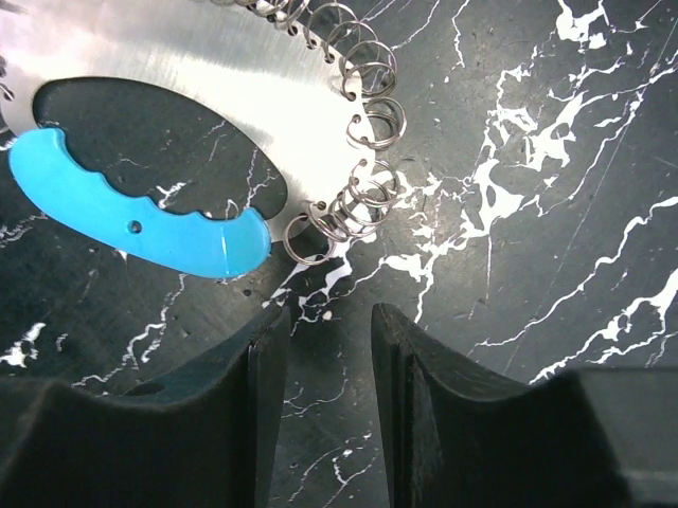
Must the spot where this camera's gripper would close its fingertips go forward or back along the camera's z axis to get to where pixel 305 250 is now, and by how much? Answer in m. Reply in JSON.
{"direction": "forward", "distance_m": 0.044}

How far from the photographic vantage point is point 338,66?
0.588ft

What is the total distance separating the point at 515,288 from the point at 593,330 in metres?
0.048

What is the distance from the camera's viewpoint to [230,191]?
18.8 centimetres

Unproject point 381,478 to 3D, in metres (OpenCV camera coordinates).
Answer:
(0.022, 0.114, 0.213)

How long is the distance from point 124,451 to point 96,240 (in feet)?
0.554

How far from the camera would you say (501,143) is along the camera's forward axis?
189 mm

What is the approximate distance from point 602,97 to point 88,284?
251 millimetres

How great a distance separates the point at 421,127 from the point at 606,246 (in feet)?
0.352

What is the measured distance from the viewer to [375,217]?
19.2 centimetres

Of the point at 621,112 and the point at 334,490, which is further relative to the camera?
the point at 334,490

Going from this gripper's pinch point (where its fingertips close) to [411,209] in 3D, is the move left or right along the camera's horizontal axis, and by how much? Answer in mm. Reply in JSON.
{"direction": "right", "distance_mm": 41}

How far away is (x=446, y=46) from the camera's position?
18.1 cm

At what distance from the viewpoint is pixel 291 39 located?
6.99 inches

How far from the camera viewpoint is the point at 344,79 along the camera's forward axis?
18.0 centimetres

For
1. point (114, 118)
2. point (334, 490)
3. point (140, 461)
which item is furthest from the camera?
point (334, 490)

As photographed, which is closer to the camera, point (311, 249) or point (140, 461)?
point (140, 461)

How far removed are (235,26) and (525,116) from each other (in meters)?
0.134

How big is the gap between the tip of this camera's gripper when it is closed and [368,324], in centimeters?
5.7

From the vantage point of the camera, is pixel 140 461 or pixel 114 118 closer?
pixel 140 461

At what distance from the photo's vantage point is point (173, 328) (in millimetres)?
196

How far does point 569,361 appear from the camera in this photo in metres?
0.208

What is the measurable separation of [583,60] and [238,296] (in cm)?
19.0

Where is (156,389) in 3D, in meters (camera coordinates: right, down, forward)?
(-0.033, 0.024, 0.074)

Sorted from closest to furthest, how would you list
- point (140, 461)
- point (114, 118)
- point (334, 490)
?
point (140, 461)
point (114, 118)
point (334, 490)

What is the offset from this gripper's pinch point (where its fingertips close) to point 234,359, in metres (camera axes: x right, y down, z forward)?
(-0.015, 0.006, -0.057)

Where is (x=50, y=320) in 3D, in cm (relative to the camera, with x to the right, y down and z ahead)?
(-13.5, 2.9, 19.3)
